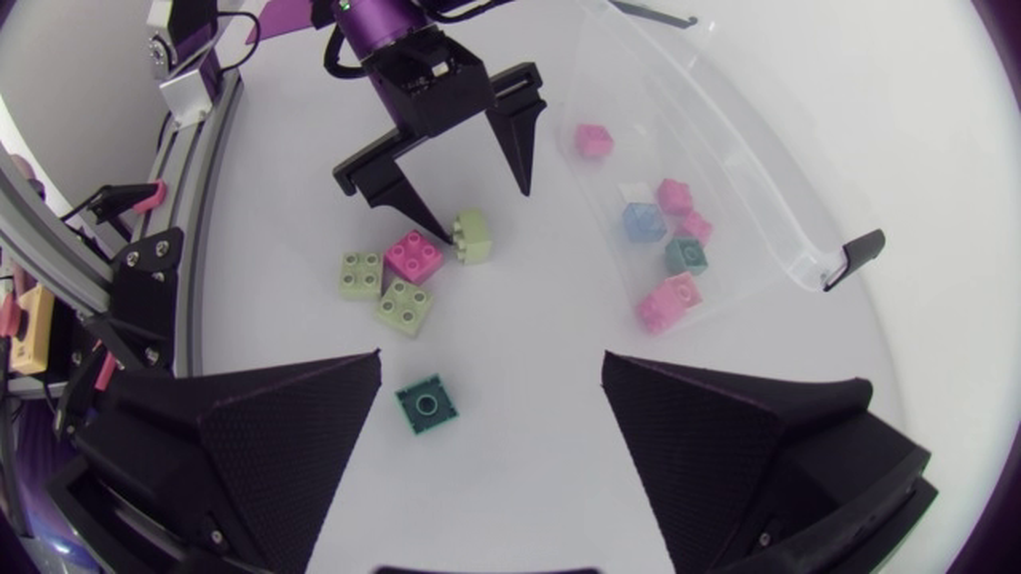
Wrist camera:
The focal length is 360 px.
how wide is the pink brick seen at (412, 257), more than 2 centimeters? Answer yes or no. yes
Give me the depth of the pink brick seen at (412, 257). It's roughly 0.262 meters from the lens.
